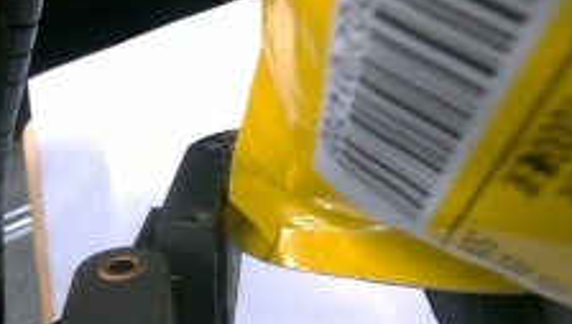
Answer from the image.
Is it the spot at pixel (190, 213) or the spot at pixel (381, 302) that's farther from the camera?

the spot at pixel (381, 302)

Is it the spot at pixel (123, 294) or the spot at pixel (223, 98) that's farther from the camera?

the spot at pixel (223, 98)

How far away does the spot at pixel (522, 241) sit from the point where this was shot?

6.6 centimetres

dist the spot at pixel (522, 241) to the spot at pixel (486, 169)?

1.9 centimetres

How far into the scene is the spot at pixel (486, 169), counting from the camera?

5.2 centimetres

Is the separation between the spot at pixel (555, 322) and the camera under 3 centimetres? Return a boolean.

false

